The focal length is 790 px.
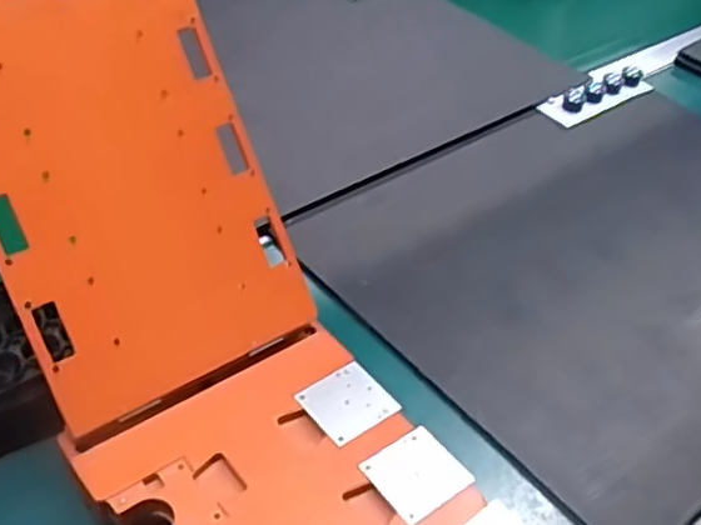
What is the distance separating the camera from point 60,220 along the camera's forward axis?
1.368 feet

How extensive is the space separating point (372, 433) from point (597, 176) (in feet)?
1.206

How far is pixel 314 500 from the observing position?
41.0 cm

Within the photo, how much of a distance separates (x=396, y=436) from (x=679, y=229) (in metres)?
0.338

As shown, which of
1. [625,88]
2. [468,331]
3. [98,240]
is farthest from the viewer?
[625,88]

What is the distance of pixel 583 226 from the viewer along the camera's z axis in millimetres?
638

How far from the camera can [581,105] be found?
787mm

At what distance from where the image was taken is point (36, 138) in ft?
1.355

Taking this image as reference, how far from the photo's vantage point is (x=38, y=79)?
415 mm

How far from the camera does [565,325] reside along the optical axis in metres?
0.559

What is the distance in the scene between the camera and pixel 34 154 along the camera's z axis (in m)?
0.412

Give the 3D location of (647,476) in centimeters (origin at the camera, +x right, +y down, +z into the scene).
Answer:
(18.0, 13.0, 47.6)

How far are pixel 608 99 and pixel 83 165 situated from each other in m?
0.567

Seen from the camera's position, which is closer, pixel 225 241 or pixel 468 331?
pixel 225 241

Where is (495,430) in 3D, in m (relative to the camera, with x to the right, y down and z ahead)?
(0.090, 0.105, 0.490)

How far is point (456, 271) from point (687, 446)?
0.651 feet

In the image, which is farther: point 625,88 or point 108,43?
point 625,88

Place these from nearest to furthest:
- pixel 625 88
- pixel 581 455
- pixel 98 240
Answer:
pixel 98 240
pixel 581 455
pixel 625 88

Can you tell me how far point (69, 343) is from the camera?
16.29 inches

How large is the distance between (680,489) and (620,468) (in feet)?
0.120

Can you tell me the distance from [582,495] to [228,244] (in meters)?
0.255

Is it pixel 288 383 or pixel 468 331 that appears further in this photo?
pixel 468 331

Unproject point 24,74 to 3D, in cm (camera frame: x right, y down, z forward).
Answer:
(-17.0, -9.8, 41.1)
